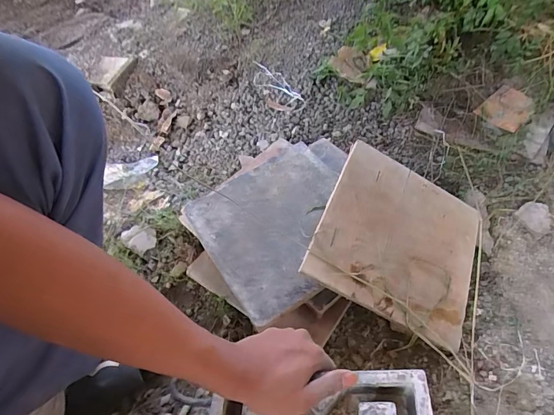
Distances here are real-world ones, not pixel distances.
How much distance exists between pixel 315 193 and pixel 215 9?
63.5 cm

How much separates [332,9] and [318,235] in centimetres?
78.1

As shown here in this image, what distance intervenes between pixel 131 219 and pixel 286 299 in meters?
0.357

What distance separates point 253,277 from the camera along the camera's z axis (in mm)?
553

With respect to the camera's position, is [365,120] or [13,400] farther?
[365,120]

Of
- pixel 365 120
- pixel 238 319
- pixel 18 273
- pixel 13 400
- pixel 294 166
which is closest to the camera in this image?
pixel 18 273

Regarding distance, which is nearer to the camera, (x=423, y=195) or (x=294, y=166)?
(x=423, y=195)

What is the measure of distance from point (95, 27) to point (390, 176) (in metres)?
0.980

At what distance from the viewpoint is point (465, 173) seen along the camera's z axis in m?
0.679

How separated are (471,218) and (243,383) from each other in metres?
0.449

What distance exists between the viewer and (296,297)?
531mm

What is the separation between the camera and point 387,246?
1.758 ft

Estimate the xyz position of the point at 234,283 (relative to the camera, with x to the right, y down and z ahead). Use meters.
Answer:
(-0.060, 0.109, 0.553)

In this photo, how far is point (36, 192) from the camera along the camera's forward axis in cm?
31.5

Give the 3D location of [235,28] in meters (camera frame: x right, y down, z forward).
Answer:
(-0.101, -0.448, 0.958)

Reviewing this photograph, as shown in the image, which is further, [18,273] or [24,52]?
[24,52]

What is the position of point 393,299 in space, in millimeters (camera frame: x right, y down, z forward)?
(162, 128, 512)

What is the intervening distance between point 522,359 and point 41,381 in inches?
23.94

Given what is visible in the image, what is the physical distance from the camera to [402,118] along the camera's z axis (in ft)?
2.559

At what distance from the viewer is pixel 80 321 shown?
28.4 cm

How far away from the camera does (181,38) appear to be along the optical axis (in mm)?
994

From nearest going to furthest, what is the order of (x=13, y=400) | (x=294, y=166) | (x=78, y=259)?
(x=78, y=259), (x=13, y=400), (x=294, y=166)

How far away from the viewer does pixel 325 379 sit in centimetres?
38.9
